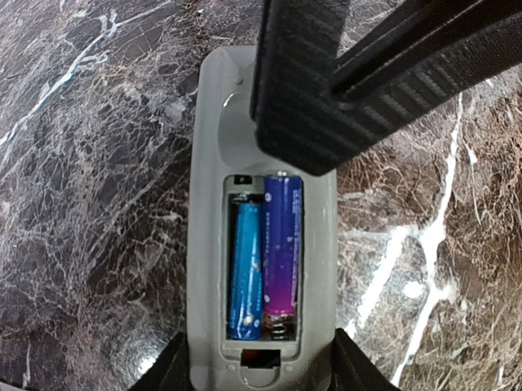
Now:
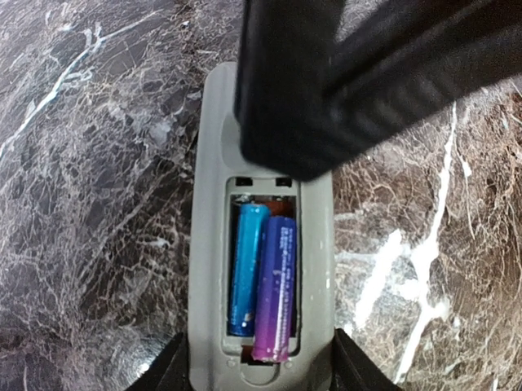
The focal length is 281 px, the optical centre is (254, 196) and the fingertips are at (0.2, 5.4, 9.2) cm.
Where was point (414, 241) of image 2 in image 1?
[422, 222]
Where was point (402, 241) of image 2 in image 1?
[410, 222]
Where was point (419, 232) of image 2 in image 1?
[427, 214]
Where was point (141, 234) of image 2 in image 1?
[154, 208]
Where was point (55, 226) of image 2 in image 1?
[66, 202]
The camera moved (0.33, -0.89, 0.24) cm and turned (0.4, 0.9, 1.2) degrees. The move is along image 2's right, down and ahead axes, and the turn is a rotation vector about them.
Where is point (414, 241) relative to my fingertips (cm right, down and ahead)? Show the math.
Same point in image 1: (422, 222)
Lens distortion: too large to triangulate
Estimated depth ≈ 10.9 cm
Right of the camera ≈ 7.1 cm
Down from the camera ≈ 2.0 cm
Offset = (right, down, depth) - fingertips = (7.1, 2.0, 10.9) - (0.2, 5.4, 9.2) = (6.9, -3.4, 1.7) cm
Between the fingers? no
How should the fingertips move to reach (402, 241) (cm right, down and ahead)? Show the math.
Same point in image 1: (410, 222)
Lens distortion: too large to triangulate
Estimated depth ≈ 10.9 cm
Right of the camera ≈ 6.4 cm
Down from the camera ≈ 1.9 cm
Offset = (right, down, depth) - fingertips = (6.4, 1.9, 10.9) - (0.2, 5.4, 9.2) = (6.2, -3.5, 1.7) cm
Between the fingers? no
